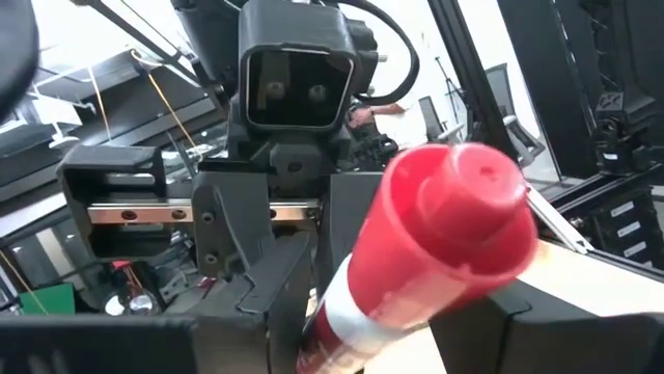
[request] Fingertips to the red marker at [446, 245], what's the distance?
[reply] About 2.5 in straight-line.
